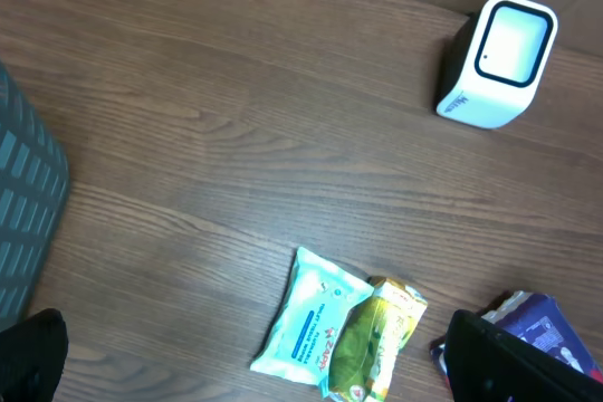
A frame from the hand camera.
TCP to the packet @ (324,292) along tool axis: 9 inches.
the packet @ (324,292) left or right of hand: Right.
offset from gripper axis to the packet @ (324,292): Right 3 inches / down 7 inches.
